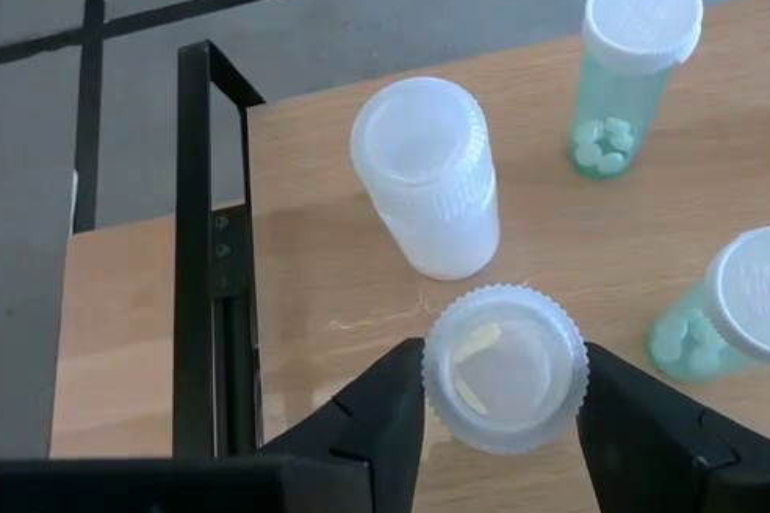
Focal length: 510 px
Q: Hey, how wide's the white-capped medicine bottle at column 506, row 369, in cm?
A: 3.0
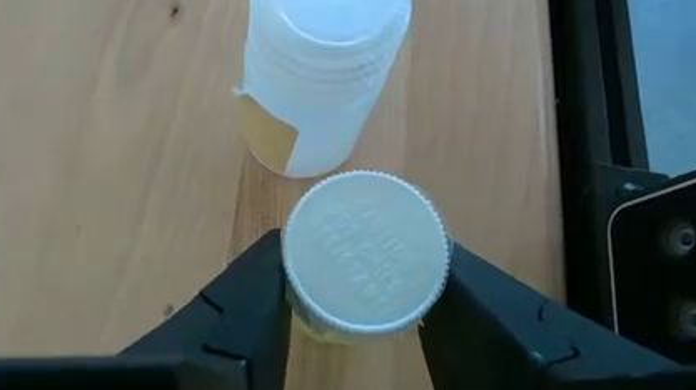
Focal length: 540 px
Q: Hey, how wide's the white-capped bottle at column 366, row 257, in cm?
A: 2.7
